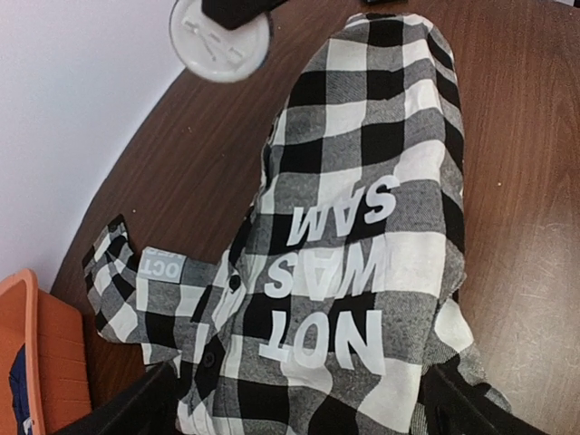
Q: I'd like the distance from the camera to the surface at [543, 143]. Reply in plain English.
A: Along the camera's viewing axis, the surface at [543, 143] is 23.4cm out.
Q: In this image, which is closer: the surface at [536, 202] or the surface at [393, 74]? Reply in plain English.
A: Looking at the surface at [536, 202] and the surface at [393, 74], the camera sits closer to the surface at [536, 202].
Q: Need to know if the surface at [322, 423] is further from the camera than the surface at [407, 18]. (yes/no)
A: no
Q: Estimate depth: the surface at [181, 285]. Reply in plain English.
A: The estimated depth of the surface at [181, 285] from the camera is 28.4cm.
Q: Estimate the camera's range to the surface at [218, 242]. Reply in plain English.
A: The surface at [218, 242] is at a depth of 31.6cm.
